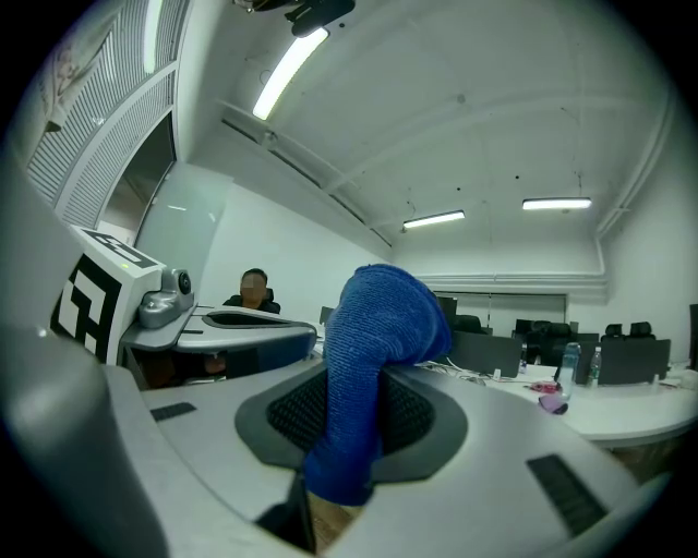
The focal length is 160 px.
what depth is point <358, 173> at
Looking through the camera, point <358, 173> is about 2.60 m away.
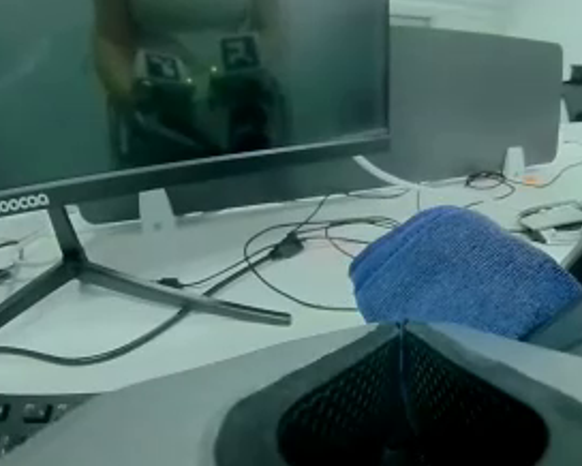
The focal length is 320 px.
what depth is the cloth seen at <461, 270> at
Looking through the camera, the cloth seen at <461, 270> is about 0.12 m away.
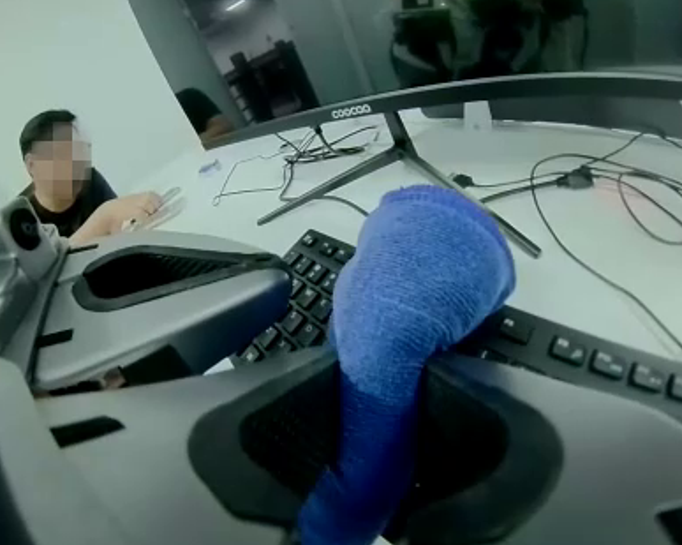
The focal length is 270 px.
what depth is point <489, 265> at
Looking through the camera, point <489, 265> is about 0.09 m away.
